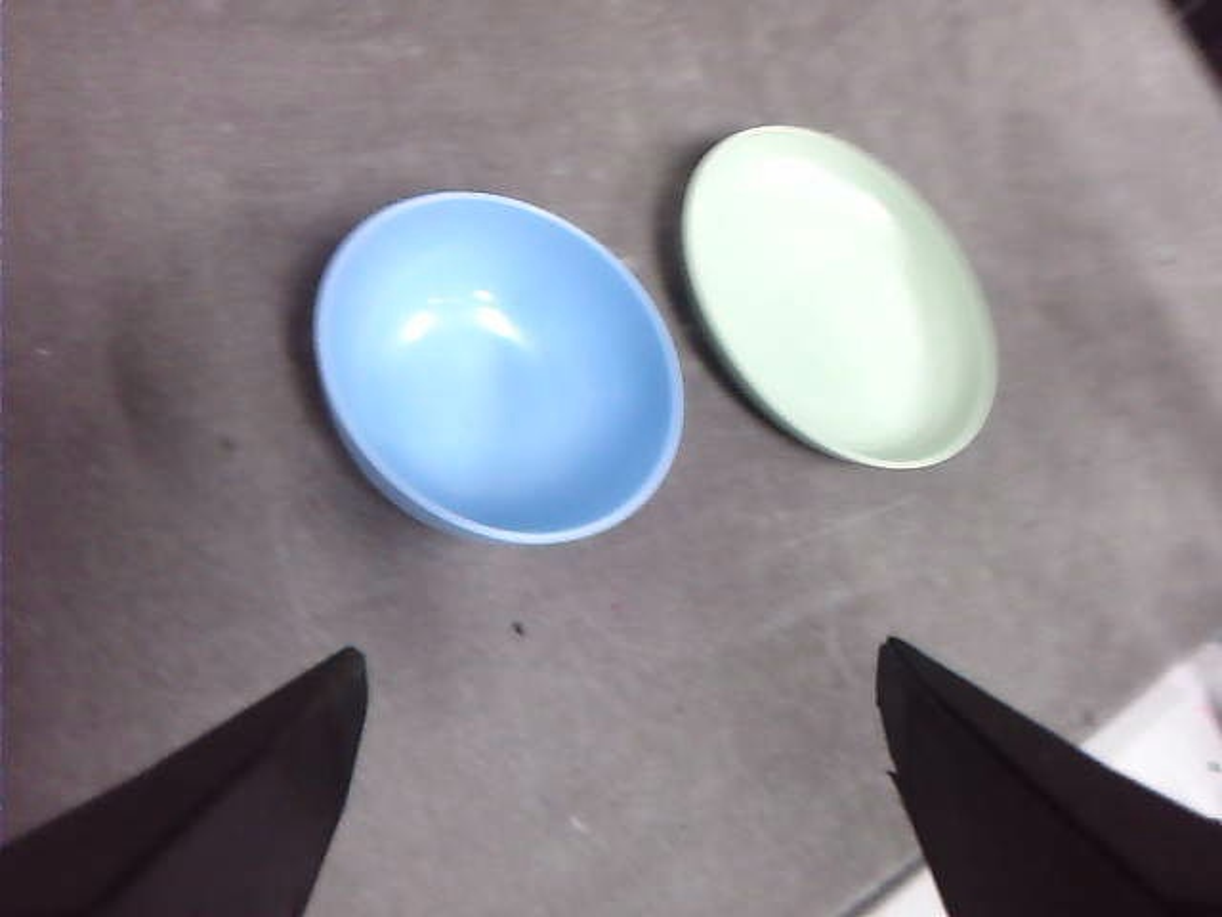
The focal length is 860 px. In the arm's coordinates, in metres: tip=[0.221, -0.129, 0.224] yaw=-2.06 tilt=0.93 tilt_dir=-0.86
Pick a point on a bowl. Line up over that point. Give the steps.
Bowl: at (499, 362)
Where the gripper would land: (364, 813)
Gap right in the picture ≈ 0.029 m
Gap up in the picture ≈ 0.174 m
Picture right, in the arm's axes = (cos(yaw), sin(yaw)) = (cos(-2.06), sin(-2.06)) = (-0.470, -0.883)
Picture up, in the arm's axes = (-sin(yaw), cos(yaw)) = (0.883, -0.470)
Move = gap right × picture right + gap up × picture up = 0.029 × (-0.470, -0.883) + 0.174 × (0.883, -0.470) = (0.140, -0.107) m
Goal = tip + move = (0.221, -0.129) + (0.140, -0.107) = (0.361, -0.236) m
Length of the move = √(0.140² + (-0.107)²) = 0.176 m
Already lined up (within 0.02 m)? 0.176 ≥ 0.02, so no
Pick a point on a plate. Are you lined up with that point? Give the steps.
Plate: at (839, 289)
Where the gripper would land: (364, 813)
Gap right in the picture ≈ 0.223 m
Gap up in the picture ≈ 0.281 m
Picture right, in the arm's axes = (cos(yaw), sin(yaw)) = (cos(-2.06), sin(-2.06)) = (-0.470, -0.883)
Picture up, in the arm's axes = (-sin(yaw), cos(yaw)) = (0.883, -0.470)
Move = gap right × picture right + gap up × picture up = 0.223 × (-0.470, -0.883) + 0.281 × (0.883, -0.470) = (0.143, -0.329) m
Goal = tip + move = (0.221, -0.129) + (0.143, -0.329) = (0.364, -0.458) m
Length of the move = √(0.143² + (-0.329)²) = 0.359 m
Lined up (within 0.02 m)? 0.359 ≥ 0.02, so no
